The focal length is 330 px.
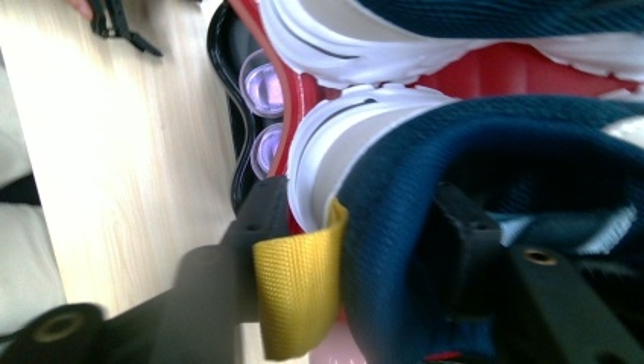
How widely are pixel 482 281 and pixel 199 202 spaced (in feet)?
1.40

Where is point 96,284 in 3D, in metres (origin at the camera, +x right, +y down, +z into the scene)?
(-0.288, 0.132, 0.420)

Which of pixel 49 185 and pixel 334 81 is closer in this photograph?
pixel 334 81

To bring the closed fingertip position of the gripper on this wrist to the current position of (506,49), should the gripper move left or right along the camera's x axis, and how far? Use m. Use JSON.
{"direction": "right", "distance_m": 0.068}

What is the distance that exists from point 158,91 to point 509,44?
1.344 ft

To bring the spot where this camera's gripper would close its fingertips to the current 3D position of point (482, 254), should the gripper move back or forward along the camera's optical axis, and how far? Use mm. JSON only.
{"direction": "back", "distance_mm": 42}

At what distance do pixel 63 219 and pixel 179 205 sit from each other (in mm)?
135

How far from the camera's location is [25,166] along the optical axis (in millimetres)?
501

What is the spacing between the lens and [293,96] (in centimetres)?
15.3

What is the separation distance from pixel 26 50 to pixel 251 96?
0.919ft

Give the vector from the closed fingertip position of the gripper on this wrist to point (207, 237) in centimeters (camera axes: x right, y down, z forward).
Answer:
(-16.6, 7.1, 34.3)

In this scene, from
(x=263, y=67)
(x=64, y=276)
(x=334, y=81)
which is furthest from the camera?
(x=64, y=276)

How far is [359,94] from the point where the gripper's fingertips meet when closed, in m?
0.05

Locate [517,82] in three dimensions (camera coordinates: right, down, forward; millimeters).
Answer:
(82, -42, 138)

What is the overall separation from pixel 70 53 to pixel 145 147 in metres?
0.14

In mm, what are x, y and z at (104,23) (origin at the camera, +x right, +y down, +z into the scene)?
(-251, -183, 378)

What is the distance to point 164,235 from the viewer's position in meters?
0.44

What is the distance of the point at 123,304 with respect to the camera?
0.43 metres

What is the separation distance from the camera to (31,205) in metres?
0.54

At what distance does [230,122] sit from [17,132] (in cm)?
31.5

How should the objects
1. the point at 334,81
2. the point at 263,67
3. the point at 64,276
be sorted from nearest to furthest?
the point at 334,81, the point at 263,67, the point at 64,276

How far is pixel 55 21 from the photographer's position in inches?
15.13

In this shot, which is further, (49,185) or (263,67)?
(49,185)

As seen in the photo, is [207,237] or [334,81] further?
[207,237]

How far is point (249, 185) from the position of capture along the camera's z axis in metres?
0.36

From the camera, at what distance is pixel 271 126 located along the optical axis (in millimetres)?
345

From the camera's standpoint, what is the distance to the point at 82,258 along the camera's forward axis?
1.352ft
